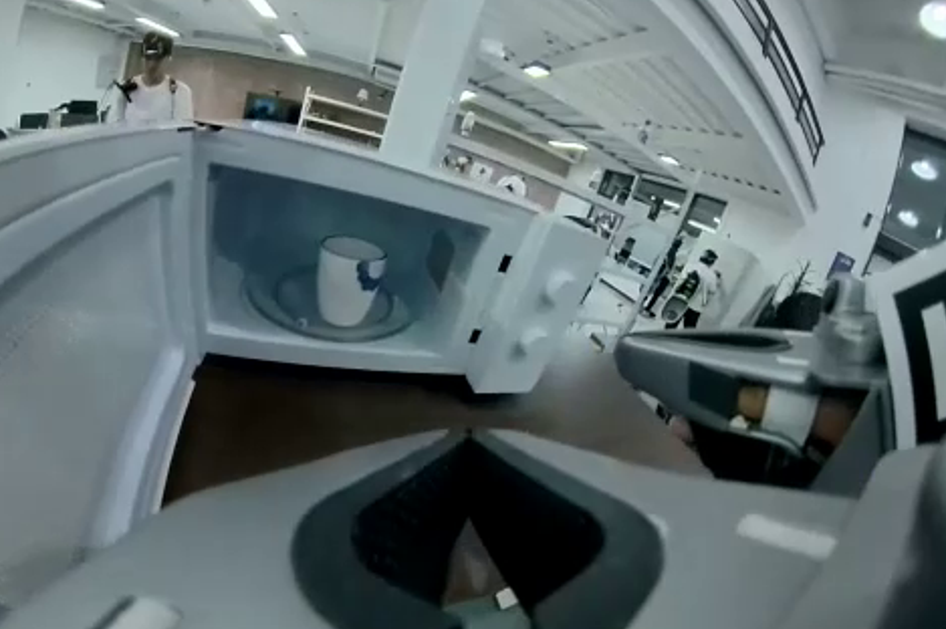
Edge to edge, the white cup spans 3 in.
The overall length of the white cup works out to 4 in.
